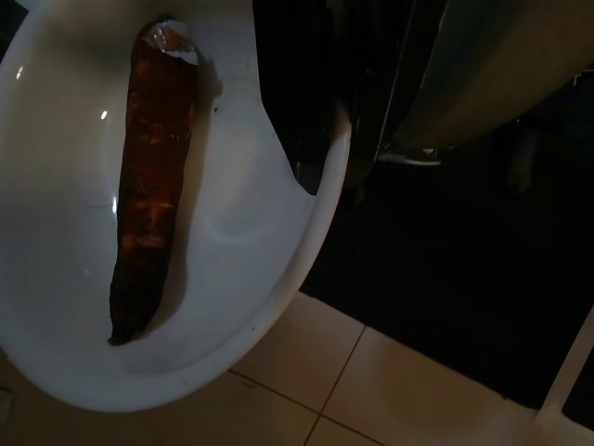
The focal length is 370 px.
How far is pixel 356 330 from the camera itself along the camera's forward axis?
0.670 meters

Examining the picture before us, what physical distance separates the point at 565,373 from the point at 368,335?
0.352 meters

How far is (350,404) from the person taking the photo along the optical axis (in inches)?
26.62

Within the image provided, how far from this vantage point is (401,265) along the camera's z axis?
2.164ft

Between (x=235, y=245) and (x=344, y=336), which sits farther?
(x=344, y=336)

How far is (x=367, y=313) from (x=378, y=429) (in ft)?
0.707

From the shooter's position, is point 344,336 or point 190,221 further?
point 344,336

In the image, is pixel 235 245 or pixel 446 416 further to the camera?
pixel 446 416

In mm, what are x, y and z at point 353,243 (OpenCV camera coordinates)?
(100, 21, 663)

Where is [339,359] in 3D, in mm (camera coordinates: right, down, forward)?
(76, 231, 674)

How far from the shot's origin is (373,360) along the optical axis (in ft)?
2.200

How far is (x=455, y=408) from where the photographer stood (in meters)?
0.663

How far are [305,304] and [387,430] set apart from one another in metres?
0.275

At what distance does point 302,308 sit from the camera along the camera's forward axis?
0.674 m

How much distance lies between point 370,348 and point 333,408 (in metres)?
0.131

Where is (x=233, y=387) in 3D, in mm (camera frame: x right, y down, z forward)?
(-119, 288, 686)

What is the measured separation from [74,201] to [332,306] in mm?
559

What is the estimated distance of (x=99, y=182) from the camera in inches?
6.25

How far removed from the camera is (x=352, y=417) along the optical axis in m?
0.677

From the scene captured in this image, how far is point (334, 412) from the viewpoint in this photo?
678mm

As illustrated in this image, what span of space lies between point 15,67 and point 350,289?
1.905 ft
